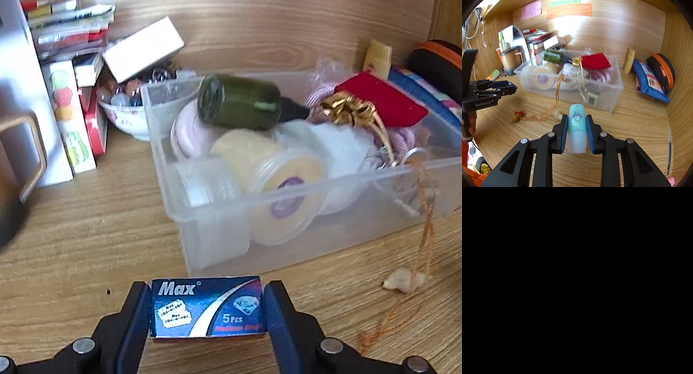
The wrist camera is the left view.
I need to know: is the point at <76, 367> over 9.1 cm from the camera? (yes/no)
no

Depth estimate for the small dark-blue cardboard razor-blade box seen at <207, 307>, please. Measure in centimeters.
11.3 cm

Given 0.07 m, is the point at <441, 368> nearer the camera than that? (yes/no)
no

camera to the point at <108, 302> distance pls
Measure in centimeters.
16.4 cm

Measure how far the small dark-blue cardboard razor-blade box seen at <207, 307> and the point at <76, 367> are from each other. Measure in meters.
0.061 m

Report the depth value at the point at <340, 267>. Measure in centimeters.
19.4 cm

